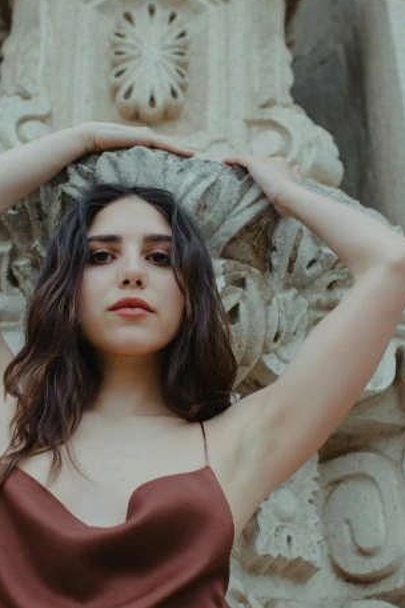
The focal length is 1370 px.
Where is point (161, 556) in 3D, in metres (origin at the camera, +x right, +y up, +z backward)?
(-0.05, -0.32, -1.77)

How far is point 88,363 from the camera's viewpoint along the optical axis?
203cm

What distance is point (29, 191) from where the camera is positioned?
7.15 ft

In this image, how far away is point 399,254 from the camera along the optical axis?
6.61ft

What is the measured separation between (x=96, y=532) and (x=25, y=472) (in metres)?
0.17

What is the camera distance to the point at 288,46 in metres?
3.50

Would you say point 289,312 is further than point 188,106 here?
No

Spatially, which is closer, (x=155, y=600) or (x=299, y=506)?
(x=155, y=600)

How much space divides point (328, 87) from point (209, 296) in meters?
1.81

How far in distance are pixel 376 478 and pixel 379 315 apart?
679 millimetres

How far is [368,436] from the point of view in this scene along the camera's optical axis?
2.60 metres

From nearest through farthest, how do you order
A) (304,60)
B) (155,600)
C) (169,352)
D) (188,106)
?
(155,600) < (169,352) < (188,106) < (304,60)

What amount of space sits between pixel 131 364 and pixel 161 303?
0.12 metres

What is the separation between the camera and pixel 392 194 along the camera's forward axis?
10.2 feet

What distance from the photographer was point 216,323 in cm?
203

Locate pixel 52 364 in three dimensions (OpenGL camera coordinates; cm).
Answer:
(-22, -9, -196)

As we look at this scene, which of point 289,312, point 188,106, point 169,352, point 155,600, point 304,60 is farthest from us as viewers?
point 304,60

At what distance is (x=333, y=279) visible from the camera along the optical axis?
97.9 inches

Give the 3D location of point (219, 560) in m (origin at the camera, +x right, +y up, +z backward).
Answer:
(0.02, -0.33, -1.79)

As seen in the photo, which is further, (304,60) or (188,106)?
(304,60)

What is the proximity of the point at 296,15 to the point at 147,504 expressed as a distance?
2337mm

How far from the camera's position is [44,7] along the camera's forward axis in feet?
10.1

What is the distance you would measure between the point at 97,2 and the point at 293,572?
1.37 m
